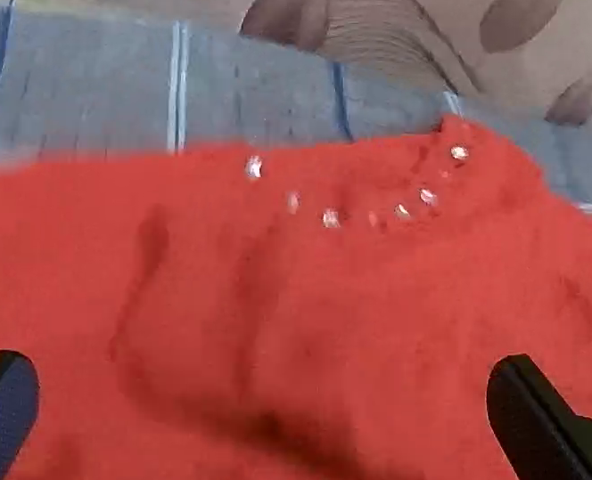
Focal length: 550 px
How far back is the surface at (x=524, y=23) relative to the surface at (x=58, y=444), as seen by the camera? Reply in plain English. Along the depth axis, the surface at (x=524, y=23) lies beyond the surface at (x=58, y=444) by 7.5 inches.
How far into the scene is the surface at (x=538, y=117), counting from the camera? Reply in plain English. The z-distance from the camera to the surface at (x=538, y=117) is 16.3 inches.
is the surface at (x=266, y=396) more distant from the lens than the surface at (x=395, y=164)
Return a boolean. false
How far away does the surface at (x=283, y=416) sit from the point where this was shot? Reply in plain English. Along the camera's viewing axis, the surface at (x=283, y=416) is 6.8 inches out.
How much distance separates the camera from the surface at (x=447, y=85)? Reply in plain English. The range from the camera to the surface at (x=447, y=85) is 14.5 inches.
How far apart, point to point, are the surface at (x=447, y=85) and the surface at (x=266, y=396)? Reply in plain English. The surface at (x=447, y=85) and the surface at (x=266, y=396) sit about 10.9 inches from each other.
